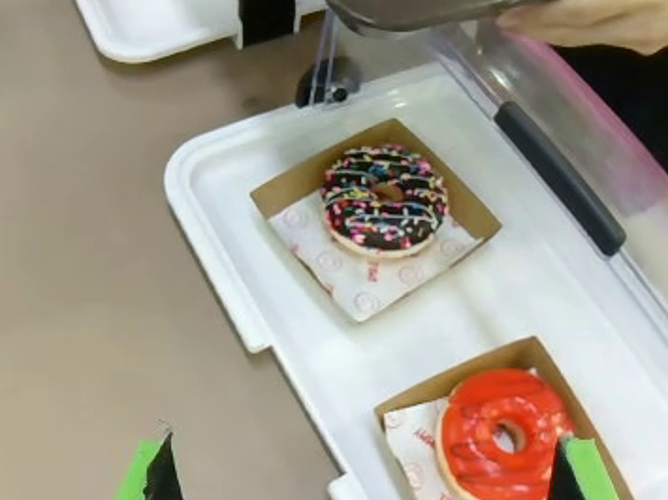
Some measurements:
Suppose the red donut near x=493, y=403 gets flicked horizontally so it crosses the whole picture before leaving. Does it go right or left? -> left
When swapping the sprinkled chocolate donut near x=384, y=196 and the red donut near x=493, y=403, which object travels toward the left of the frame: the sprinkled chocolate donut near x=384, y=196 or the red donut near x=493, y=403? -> the red donut
